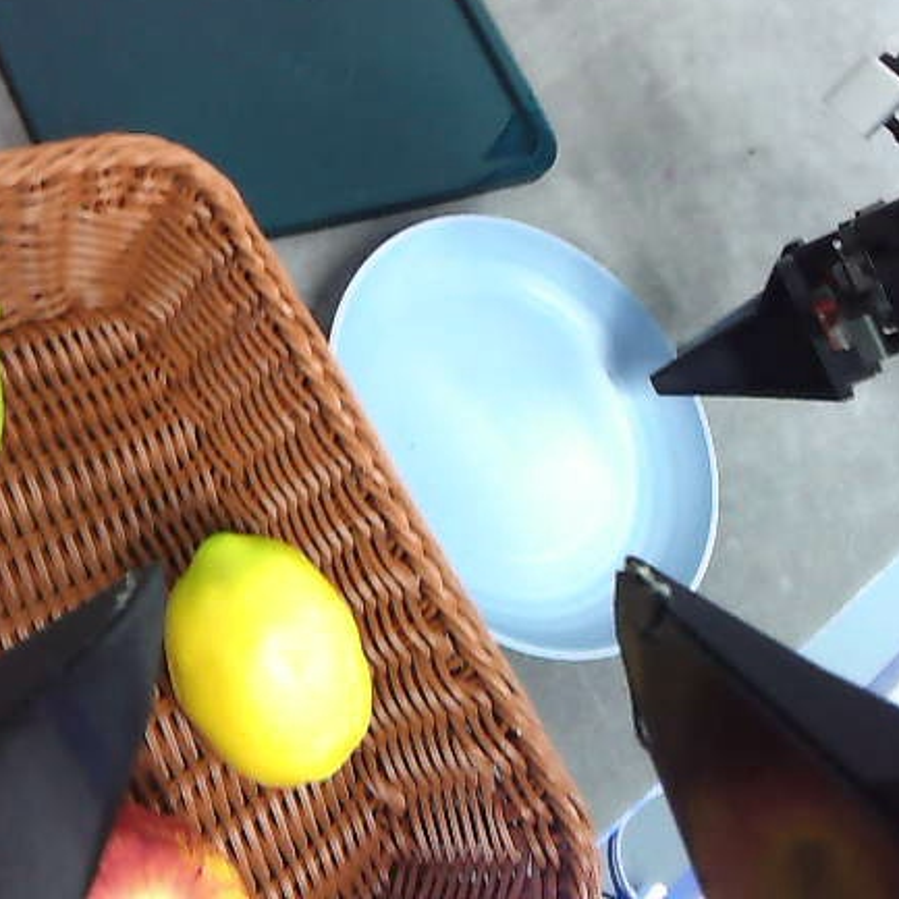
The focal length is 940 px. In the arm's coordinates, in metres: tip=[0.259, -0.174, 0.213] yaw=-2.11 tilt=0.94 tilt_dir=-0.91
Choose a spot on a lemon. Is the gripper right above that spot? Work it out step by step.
Lemon: at (264, 657)
Where the gripper would land: (102, 771)
Gap right in the picture: about 0.027 m
Gap up in the picture: about 0.023 m
Picture right, in the arm's axes = (cos(yaw), sin(yaw)) = (cos(-2.11), sin(-2.11)) = (-0.513, -0.858)
Picture up, in the arm's axes = (-sin(yaw), cos(yaw)) = (0.858, -0.513)
Move = gap right * picture right + gap up * picture up = 0.027 * (-0.513, -0.858) + 0.023 * (0.858, -0.513) = (0.006, -0.035) m
Goal = tip + move = (0.259, -0.174) + (0.006, -0.035) = (0.265, -0.209) m
Length of the move = sqrt(0.006^2 + (-0.035)^2) = 0.036 m
Lined up (within 0.02 m)? 0.036 >= 0.02, so no
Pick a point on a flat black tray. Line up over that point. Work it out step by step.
Flat black tray: at (256, 59)
Where the gripper would land: (102, 771)
Gap right in the picture: about 0.024 m
Gap up in the picture: about 0.311 m
Picture right, in the arm's axes = (cos(yaw), sin(yaw)) = (cos(-2.11), sin(-2.11)) = (-0.513, -0.858)
Picture up, in the arm's axes = (-sin(yaw), cos(yaw)) = (0.858, -0.513)
Move = gap right * picture right + gap up * picture up = 0.024 * (-0.513, -0.858) + 0.311 * (0.858, -0.513) = (0.255, -0.180) m
Goal = tip + move = (0.259, -0.174) + (0.255, -0.180) = (0.514, -0.354) m
Length of the move = sqrt(0.255^2 + (-0.180)^2) = 0.312 m
Lined up to begin with (within 0.02 m)? 0.312 >= 0.02, so no
